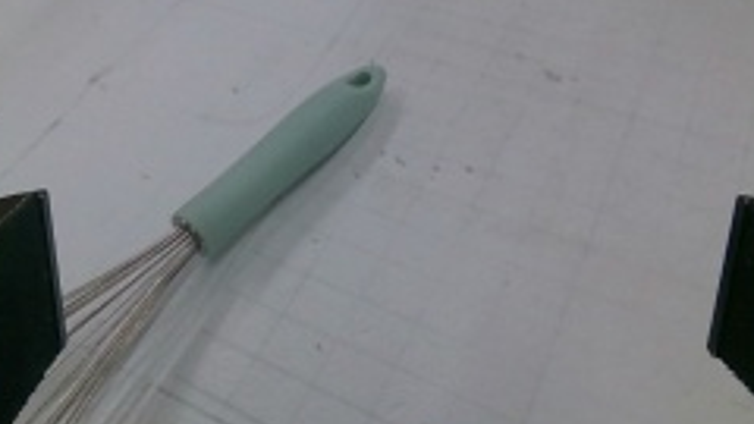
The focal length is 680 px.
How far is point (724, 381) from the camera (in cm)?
23.1
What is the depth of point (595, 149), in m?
0.300
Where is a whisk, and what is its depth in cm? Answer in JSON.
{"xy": [114, 303], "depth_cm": 27.2}
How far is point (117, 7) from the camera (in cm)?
39.9
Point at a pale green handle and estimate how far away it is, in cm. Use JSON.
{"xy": [325, 120], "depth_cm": 29.9}
